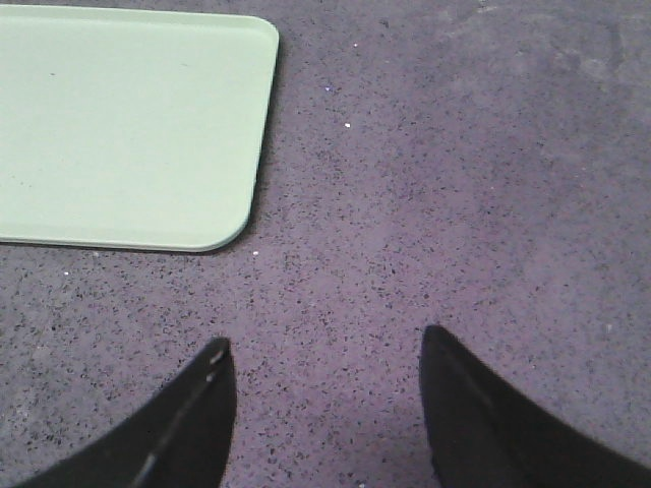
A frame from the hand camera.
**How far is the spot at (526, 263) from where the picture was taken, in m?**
Approximately 0.342 metres.

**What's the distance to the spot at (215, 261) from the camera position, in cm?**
Approximately 33.8 centimetres.

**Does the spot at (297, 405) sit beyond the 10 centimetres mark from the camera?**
Yes.

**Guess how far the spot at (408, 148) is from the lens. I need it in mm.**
Approximately 403 millimetres.

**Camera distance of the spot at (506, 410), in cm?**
Approximately 7.8 centimetres.

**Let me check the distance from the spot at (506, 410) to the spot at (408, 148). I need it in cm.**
Approximately 34.1 centimetres.

